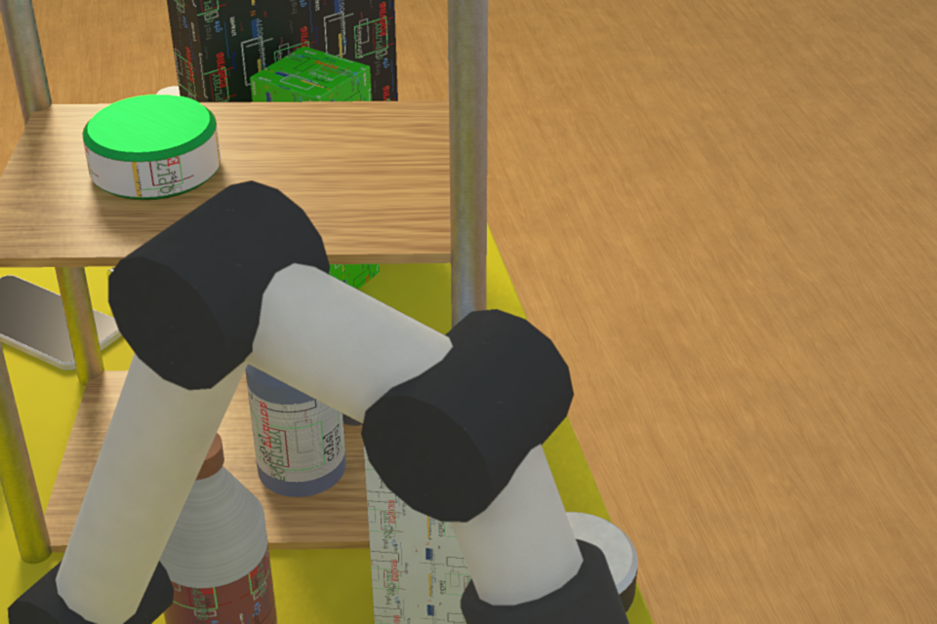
> what depth is the can @ (x=151, y=146) at
(in millimeters)
880
> For the log: distance between the can @ (x=151, y=146) and the bottle @ (x=220, y=552), in millimeters?
260
> What is the direct line distance between the phone @ (x=43, y=323) and point (x=319, y=164), in millimeters?
384
> What is the distance between the camera and the phone @ (x=43, y=323), in millimeters?
1192
> Estimate how far point (x=434, y=320) lies from point (x=300, y=490) in the physical scene. (in millimeters)
243
> So how far is point (x=144, y=447) from point (x=275, y=360), in millimeters?
96
> How far is point (x=323, y=529) away from point (x=78, y=450), in millimeters?
209
> What's the distance from my viewpoint to the bottle @ (x=220, y=552), in millimeters?
794
